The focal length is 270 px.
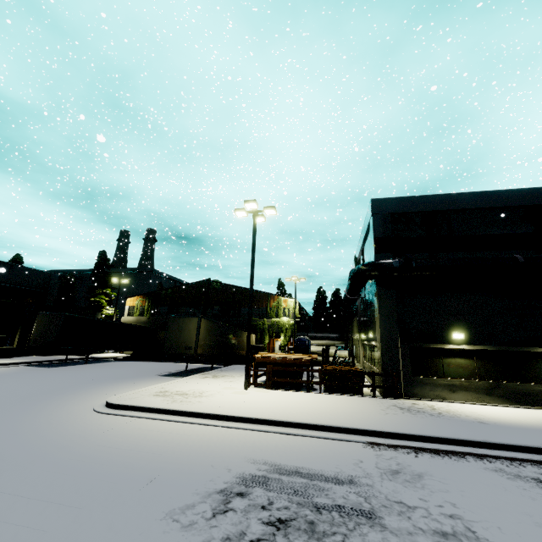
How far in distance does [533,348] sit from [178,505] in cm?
1651

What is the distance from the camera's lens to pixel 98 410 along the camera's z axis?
388 inches

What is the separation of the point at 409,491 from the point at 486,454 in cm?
348

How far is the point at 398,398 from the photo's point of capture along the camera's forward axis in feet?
41.2

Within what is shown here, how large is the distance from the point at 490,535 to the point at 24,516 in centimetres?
724

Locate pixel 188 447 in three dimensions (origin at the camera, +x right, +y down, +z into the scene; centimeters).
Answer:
(-215, 460, 706)

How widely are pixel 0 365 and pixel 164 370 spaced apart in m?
11.8

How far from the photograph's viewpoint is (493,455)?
7102 millimetres

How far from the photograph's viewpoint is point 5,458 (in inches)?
240

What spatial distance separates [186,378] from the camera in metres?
16.3

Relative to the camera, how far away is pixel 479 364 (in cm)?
1345

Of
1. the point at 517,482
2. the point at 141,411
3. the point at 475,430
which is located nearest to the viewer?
the point at 517,482

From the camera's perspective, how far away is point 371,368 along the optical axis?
1902 cm

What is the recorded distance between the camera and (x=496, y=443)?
745 cm

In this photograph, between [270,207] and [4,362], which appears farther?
[4,362]

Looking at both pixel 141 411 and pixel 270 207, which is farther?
pixel 270 207

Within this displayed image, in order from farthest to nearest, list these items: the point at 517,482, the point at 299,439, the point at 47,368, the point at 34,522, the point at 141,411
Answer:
the point at 47,368, the point at 141,411, the point at 299,439, the point at 517,482, the point at 34,522

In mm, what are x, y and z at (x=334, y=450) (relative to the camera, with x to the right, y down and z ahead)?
(1680, 4769, 7215)

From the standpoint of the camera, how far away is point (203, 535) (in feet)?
13.0

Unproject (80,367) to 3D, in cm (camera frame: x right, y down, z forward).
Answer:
(-1546, 778, 2194)

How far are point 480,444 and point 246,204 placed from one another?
43.9 feet

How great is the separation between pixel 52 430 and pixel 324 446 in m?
7.86
